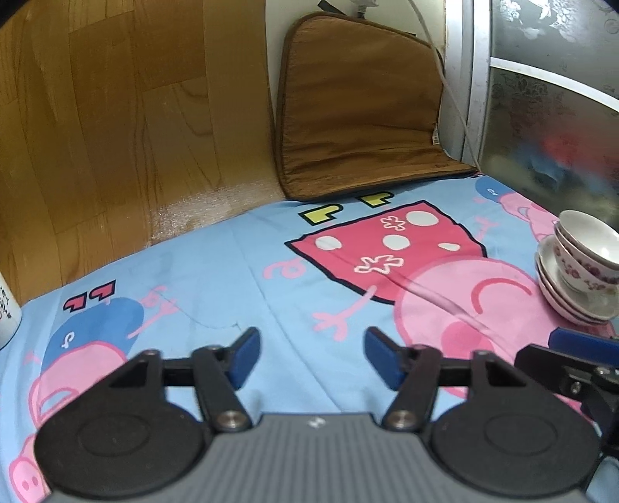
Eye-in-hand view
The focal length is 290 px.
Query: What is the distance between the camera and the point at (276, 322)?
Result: 21.8 centimeters
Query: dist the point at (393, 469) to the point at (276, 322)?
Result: 18.3 centimeters
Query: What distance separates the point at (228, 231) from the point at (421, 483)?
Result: 33.6 centimeters
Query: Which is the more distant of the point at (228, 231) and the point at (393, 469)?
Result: the point at (228, 231)
